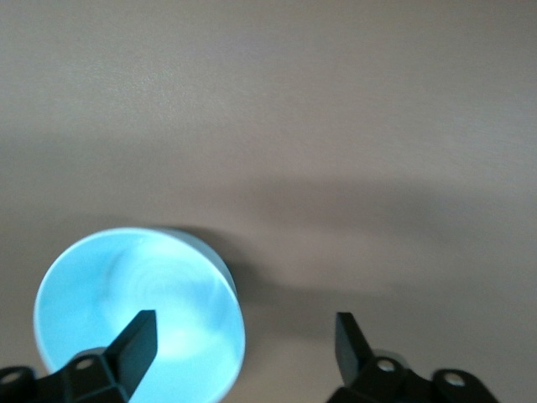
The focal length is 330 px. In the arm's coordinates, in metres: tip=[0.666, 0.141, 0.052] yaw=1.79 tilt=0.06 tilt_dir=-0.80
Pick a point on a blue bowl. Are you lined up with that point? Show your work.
Blue bowl: pixel (120, 272)
Going straight down, the gripper lands at: (257, 281)
Offset right in the picture ≈ -0.089 m
Offset up in the picture ≈ 0.008 m
Picture right, in the arm's axes = (cos(yaw), sin(yaw)) = (cos(1.79), sin(1.79)) = (-0.217, 0.976)
Picture up, in the arm's axes = (-sin(yaw), cos(yaw)) = (-0.976, -0.217)
Move = offset right × picture right + offset up × picture up = -0.089 × (-0.217, 0.976) + 0.008 × (-0.976, -0.217) = (0.012, -0.089) m
Goal = tip + move = (0.666, 0.141) + (0.012, -0.089) = (0.678, 0.052) m
Distance to move = √(0.012² + (-0.089)²) = 0.090 m
Lined up (within 0.02 m)? 0.090 ≥ 0.02, so no
